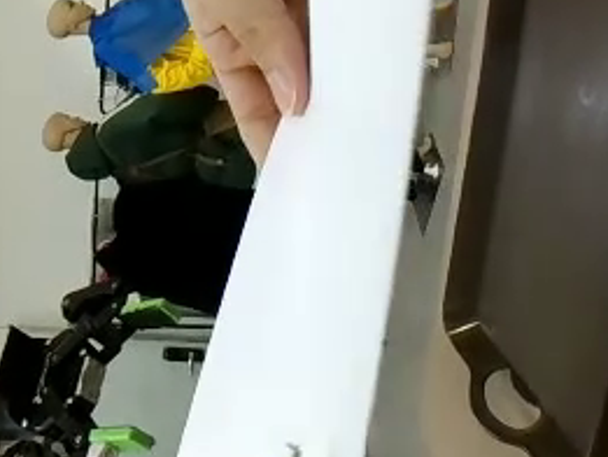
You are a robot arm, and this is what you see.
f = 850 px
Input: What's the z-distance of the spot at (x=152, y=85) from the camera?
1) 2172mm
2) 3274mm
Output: 2)
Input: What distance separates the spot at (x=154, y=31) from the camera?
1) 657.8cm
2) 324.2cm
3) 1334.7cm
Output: 2)
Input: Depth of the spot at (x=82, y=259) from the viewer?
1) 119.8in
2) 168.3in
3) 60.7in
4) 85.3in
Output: 2)
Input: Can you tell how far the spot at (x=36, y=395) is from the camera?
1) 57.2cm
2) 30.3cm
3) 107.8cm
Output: 1)
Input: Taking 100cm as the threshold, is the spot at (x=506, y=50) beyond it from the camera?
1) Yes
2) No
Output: 2)
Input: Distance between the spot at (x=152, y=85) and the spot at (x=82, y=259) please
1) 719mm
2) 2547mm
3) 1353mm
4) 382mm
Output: 3)
